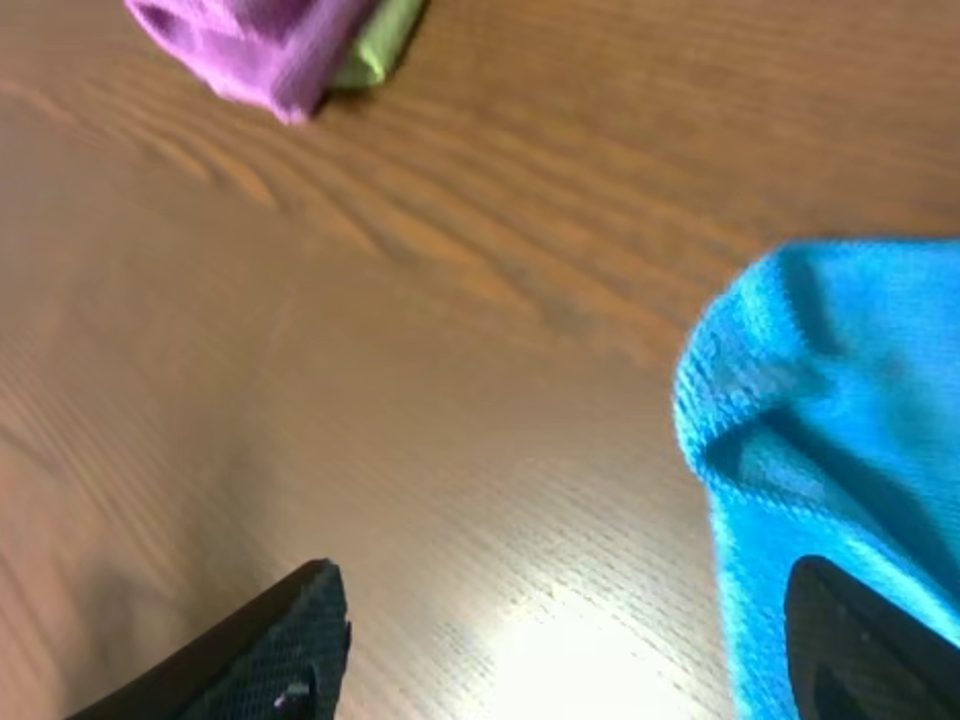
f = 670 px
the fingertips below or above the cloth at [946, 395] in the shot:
Below
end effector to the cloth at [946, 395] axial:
3.4 in
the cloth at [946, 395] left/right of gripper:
Right
